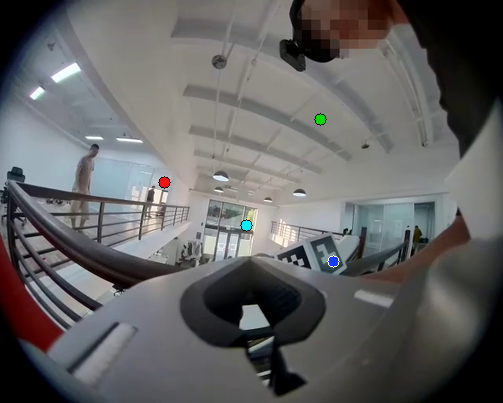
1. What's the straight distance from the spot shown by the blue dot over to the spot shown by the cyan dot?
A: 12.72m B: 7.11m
B: 7.11m
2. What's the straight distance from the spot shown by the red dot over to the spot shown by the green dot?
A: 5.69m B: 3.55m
A: 5.69m
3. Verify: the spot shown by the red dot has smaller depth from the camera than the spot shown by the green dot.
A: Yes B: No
B: No
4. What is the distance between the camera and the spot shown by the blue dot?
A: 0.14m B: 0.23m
A: 0.14m
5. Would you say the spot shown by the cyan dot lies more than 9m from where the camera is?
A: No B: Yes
A: No
